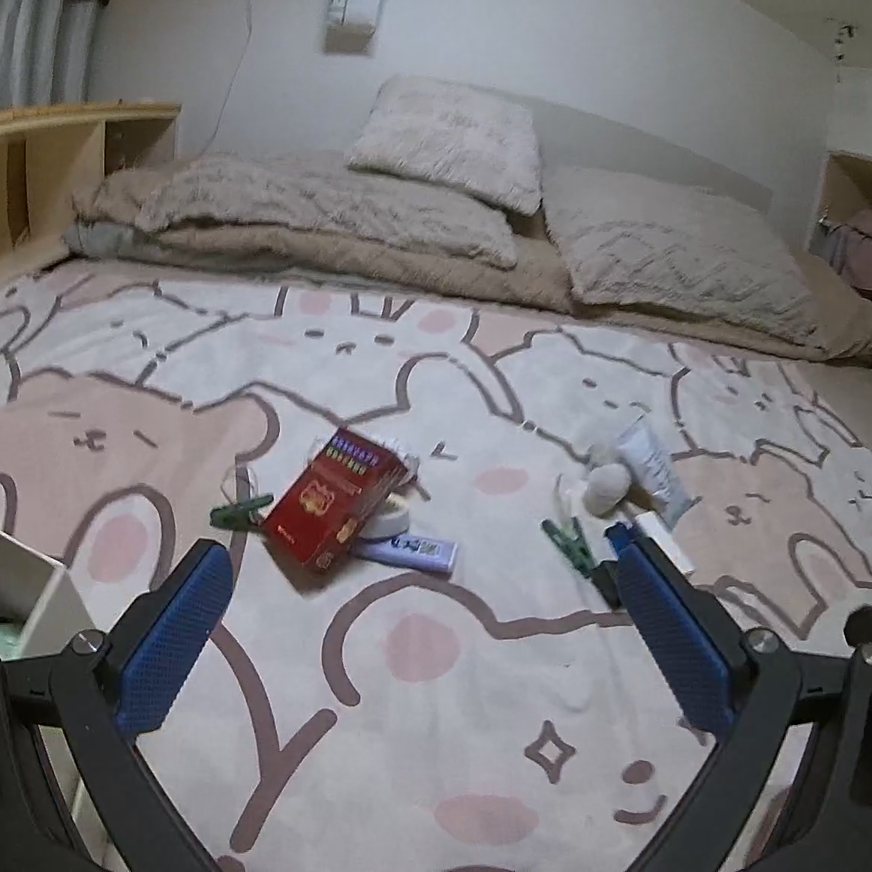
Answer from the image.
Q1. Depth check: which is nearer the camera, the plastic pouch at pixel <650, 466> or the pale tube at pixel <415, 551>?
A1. the pale tube

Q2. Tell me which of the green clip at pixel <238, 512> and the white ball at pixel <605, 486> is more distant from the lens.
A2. the white ball

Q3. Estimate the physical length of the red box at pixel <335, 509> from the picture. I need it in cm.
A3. roughly 8.9 cm

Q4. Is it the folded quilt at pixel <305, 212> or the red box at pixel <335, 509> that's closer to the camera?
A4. the red box

